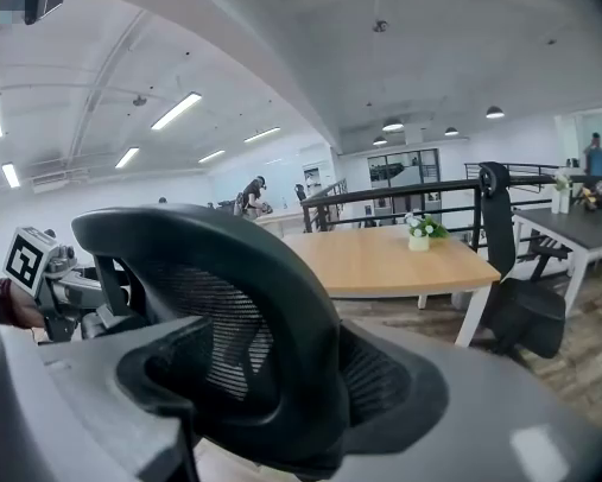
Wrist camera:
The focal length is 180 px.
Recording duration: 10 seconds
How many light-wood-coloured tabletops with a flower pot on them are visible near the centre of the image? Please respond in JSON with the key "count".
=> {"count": 1}
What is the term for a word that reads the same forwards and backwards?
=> A palindrome
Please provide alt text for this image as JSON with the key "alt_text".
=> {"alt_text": "Wide-angle view of an office-like room with a black chair in front, a table holding a small flower pot, and ceiling lights overhead."}
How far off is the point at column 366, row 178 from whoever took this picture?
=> 23.6 feet.
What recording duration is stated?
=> 10 seconds
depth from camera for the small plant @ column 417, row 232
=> 2.7 feet.
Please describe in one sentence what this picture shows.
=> The picture shows a bright indoor workspace with office chairs, tables, small potted flowers and black railings, with the back of a dark chair prominent in the foreground.
